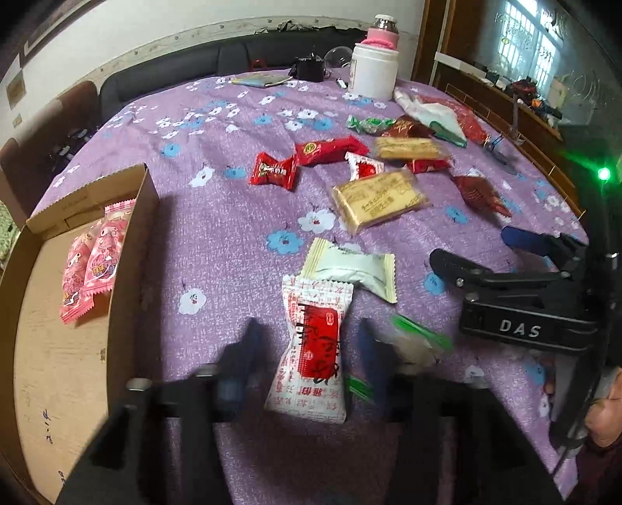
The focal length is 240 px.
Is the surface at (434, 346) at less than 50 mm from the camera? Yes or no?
no
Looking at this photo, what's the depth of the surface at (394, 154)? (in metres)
Maybe 0.211 m.
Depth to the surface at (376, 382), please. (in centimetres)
Around 8.2 cm.
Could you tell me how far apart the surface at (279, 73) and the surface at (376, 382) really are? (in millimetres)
~605 mm
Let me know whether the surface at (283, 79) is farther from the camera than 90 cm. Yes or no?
no
